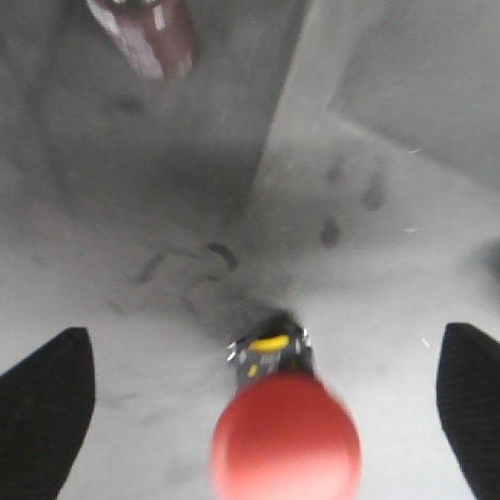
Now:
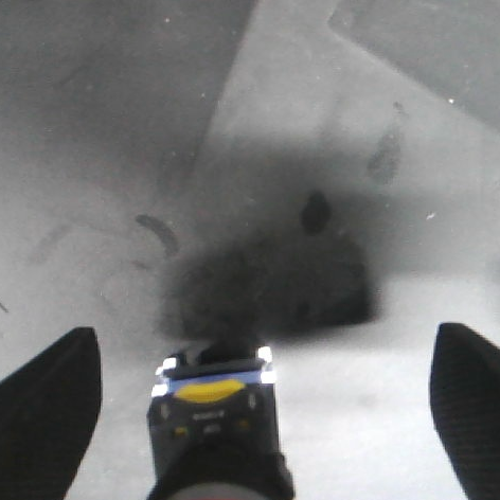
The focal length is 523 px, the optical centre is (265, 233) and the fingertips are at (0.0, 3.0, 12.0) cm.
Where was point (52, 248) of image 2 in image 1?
[153, 270]
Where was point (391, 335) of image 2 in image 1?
[393, 317]
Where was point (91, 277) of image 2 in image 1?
[179, 288]
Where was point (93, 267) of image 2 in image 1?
[180, 281]
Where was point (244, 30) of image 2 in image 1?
[271, 119]
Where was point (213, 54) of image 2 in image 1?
[252, 136]
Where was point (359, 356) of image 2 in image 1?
[372, 336]
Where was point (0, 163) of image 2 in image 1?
[118, 216]
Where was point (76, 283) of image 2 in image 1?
[170, 293]
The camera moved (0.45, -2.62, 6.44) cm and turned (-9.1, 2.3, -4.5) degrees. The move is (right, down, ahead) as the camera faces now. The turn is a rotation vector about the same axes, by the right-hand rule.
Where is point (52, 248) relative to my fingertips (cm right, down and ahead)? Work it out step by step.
In image 1: (153, 270)
Lens distortion: small
With the camera's turn undone = (153, 270) rotated by (9.1, -2.3, 4.5) degrees = (131, 177)
Shift in x = 131 - 52 = 79 px
Pixels from centre = 131 - 265 = -134 px
Depth = (focal length · move right - pixels from centre · move ahead) / shift = (523 · 0.45 - (-134) · 6.44) / 79 = (235.35 - (-862.96)) / 79 = 1098.31 / 79 = 13.9 cm
Right of the camera = (x - centre x) · depth / focal length = (52 - 265) · 13.9 / 523 = -5.7 cm
Down from the camera = (y - centre y) · depth / focal length = (248 - 233) · 13.9 / 523 = 0.4 cm
Offset = (right, down, depth) - fingertips = (-5.7, 0.4, 13.9) - (0.0, 3.0, 12.0) = (-5.7, -2.6, 1.9) cm
If I closed now, would that point be between the fingertips? no
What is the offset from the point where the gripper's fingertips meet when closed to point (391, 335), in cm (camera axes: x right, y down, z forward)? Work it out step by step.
In image 1: (393, 317)
Lens distortion: small
With the camera's turn undone = (393, 317) rotated by (9.1, -2.3, 4.5) degrees = (366, 242)
Shift in y = 242 - 335 = -93 px
Pixels from centre = 242 - 233 = 9 px
Depth = (focal length · move down - pixels from centre · move ahead) / shift = (523 · (-2.62) - 9 · 6.44) / (-93) = (-1370.26 - 57.96) / (-93) = -1428.22 / (-93) = 15.4 cm
Right of the camera = (x - centre x) · depth / focal length = (391 - 265) · 15.4 / 523 = 3.7 cm
Down from the camera = (y - centre y) · depth / focal length = (335 - 233) · 15.4 / 523 = 3.0 cm
Offset = (right, down, depth) - fingertips = (3.7, 3.0, 15.4) - (0.0, 3.0, 12.0) = (3.7, 0.0, 3.4) cm
If I closed now, would that point be between the fingertips? no
